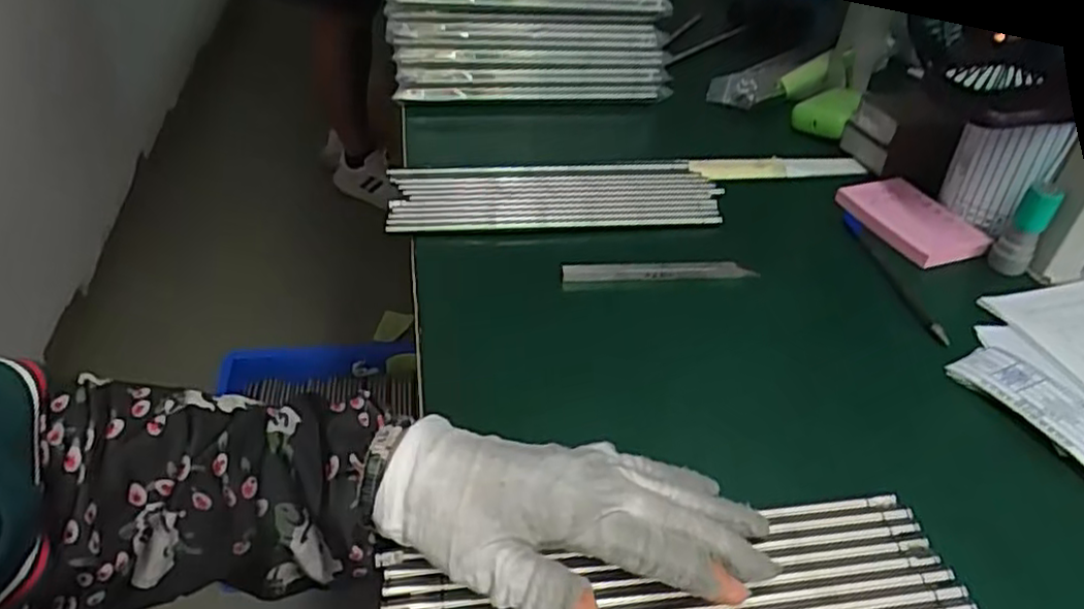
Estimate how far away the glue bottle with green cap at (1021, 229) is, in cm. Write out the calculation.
Edge pixels: (1048, 182), (1000, 274)
Physical span ≈ 7.3 cm
Apparent span = √((1048 - 1000)² + (274 - 182)²) = 104 px
Focal length ≈ 720 px
Distance from the camera = focal length · physical span / apparent span = 720 · 7.3 / 104 = 50.5 cm
